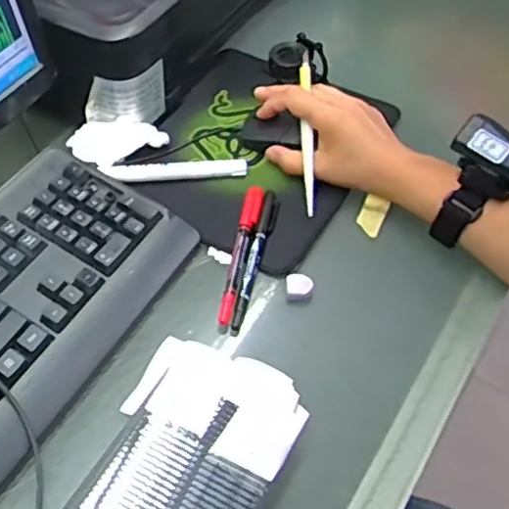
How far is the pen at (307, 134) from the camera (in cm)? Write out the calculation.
Edges: (305, 51), (308, 217)
Physical size parallel to the image plane ≈ 14.9 cm
Size in the image = √((308 - 305)² + (217 - 51)²) = 166 px
Focal length ≈ 630 px
Distance = focal length · physical size / size in the image = 630 · 14.9 / 166 = 56.5 cm
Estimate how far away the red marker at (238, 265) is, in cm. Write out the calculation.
Edges: (257, 186), (222, 334)
Physical size parallel to the image plane ≈ 12.6 cm
Size in the image = √((257 - 222)² + (334 - 186)²) = 152 px
Distance = focal length · physical size / size in the image = 630 · 12.6 / 152 = 52.2 cm
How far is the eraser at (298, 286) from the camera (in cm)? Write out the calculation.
Edges: (285, 286), (314, 286)
Physical size parallel to the image plane ≈ 2.3 cm
Size in the image = 314 - 285 = 29 px
Distance = focal length · physical size / size in the image = 630 · 2.3 / 29 = 50.0 cm
